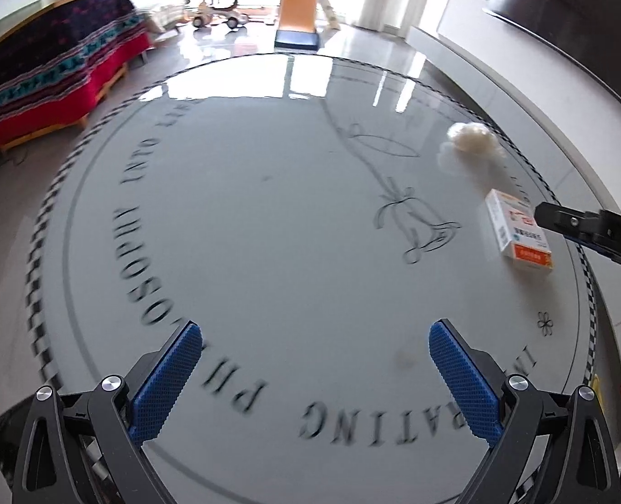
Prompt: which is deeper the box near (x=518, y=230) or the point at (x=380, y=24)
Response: Checking the box near (x=518, y=230) against the point at (x=380, y=24), the farther from the camera turns out to be the point at (x=380, y=24).

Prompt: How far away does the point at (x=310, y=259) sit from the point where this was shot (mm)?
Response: The point at (x=310, y=259) has a depth from the camera of 213 mm.

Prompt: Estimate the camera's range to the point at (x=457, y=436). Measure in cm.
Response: Seen from the camera, the point at (x=457, y=436) lies at a depth of 14.8 cm.

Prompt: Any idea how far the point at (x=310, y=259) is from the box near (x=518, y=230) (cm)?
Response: A string stretched from the point at (x=310, y=259) to the box near (x=518, y=230) would measure 22.0 cm.

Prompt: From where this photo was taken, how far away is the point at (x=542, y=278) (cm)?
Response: The depth of the point at (x=542, y=278) is 24.1 cm.

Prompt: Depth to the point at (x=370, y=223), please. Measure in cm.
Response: Along the camera's viewing axis, the point at (x=370, y=223) is 24.2 cm out.

